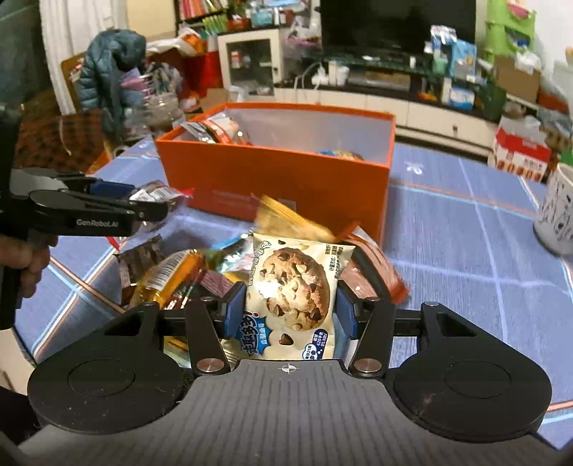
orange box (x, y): (287,176)
